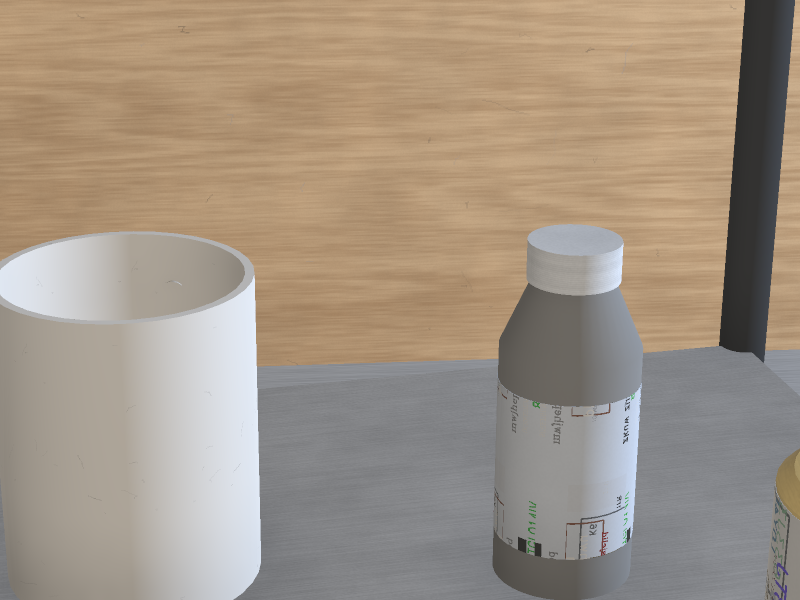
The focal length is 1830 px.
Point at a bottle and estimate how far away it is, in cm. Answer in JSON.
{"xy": [567, 421], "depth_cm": 57.2}
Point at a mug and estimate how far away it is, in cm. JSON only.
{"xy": [129, 419], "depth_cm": 55.1}
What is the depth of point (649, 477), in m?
0.678
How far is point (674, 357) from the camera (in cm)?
78.5
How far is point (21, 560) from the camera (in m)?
0.585
